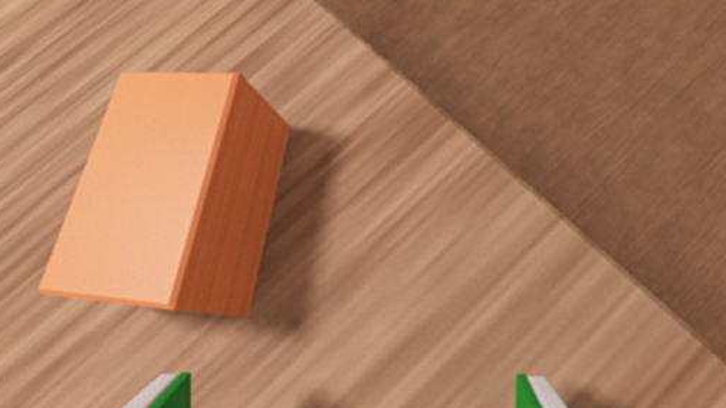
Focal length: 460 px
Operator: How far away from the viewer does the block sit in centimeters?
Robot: 12.5
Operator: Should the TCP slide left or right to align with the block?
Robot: left
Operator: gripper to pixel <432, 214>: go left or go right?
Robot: right
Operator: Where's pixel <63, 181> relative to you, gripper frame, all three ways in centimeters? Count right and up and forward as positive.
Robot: -12.1, 4.5, 7.6
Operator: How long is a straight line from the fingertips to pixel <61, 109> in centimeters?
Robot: 17.7
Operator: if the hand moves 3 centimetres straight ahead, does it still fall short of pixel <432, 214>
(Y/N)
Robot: Y
